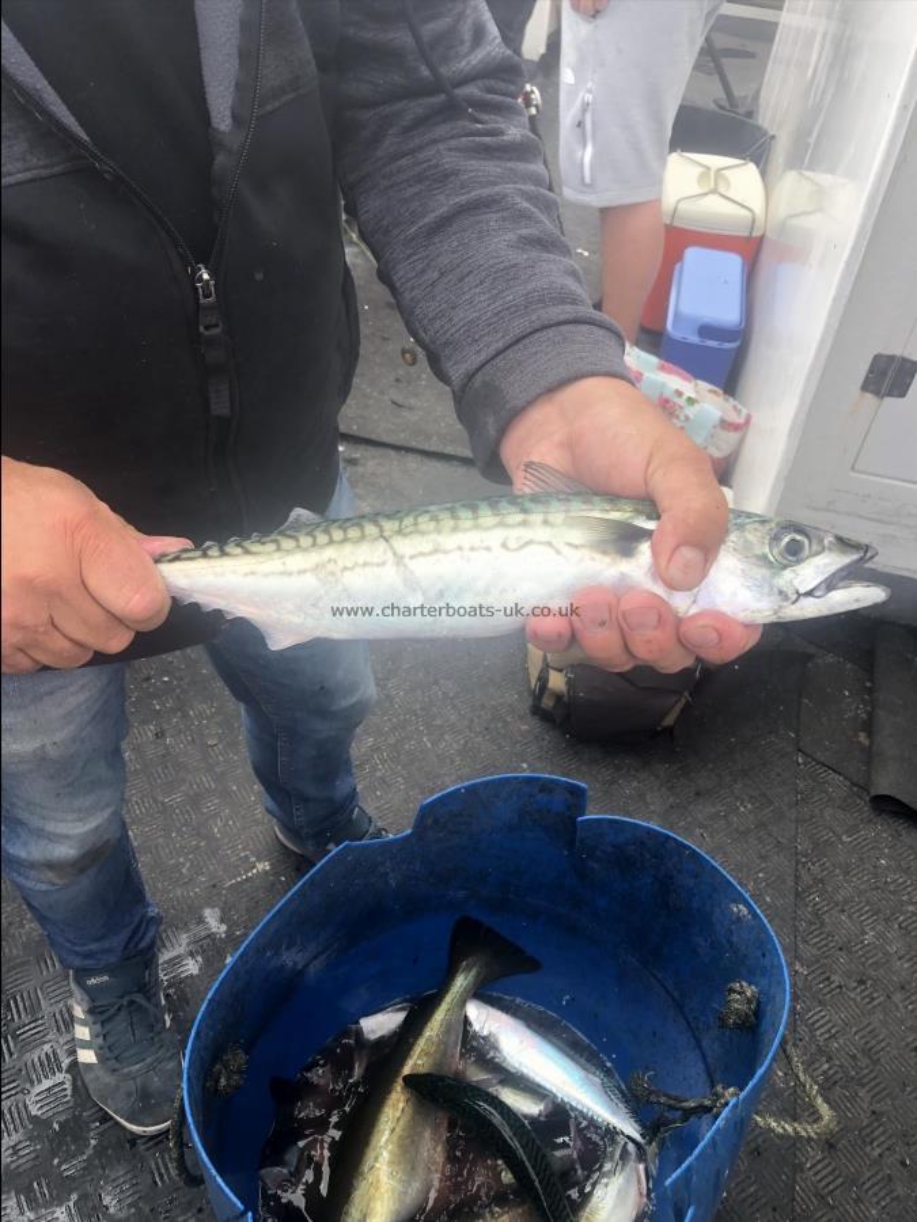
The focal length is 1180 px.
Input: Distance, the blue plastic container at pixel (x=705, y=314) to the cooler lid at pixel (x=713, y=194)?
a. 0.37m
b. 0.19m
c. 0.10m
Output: a. 0.37m
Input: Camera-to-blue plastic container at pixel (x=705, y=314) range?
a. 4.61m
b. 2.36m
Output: b. 2.36m
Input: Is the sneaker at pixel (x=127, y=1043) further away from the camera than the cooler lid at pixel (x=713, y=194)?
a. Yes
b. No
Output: b. No
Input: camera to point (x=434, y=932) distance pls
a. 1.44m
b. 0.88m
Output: a. 1.44m
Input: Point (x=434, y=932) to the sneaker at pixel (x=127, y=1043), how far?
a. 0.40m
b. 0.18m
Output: a. 0.40m
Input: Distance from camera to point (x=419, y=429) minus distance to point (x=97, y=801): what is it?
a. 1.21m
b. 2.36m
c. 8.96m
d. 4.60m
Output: a. 1.21m
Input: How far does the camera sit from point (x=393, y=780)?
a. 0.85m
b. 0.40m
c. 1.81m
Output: c. 1.81m
